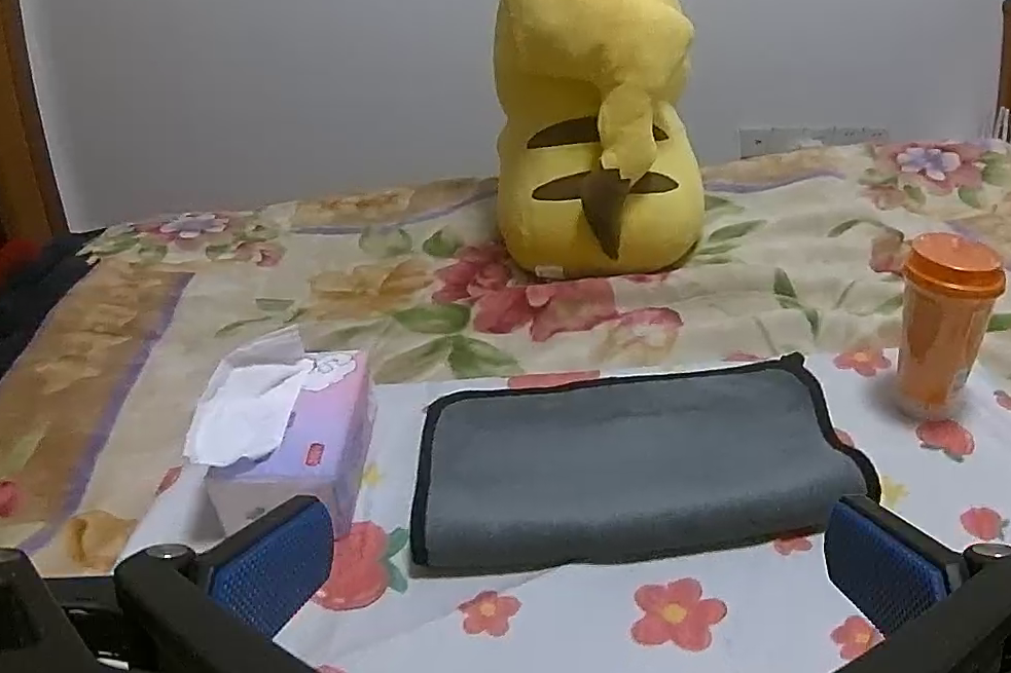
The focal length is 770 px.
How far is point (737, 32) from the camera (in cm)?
171.6
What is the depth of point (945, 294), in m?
0.504
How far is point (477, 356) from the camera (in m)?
0.707
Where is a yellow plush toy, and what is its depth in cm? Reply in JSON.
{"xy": [599, 129], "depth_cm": 75.0}
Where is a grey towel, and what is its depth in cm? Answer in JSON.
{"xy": [629, 469], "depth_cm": 50.6}
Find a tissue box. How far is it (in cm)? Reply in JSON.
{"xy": [290, 438], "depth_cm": 46.7}
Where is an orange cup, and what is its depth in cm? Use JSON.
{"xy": [943, 335], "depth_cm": 52.1}
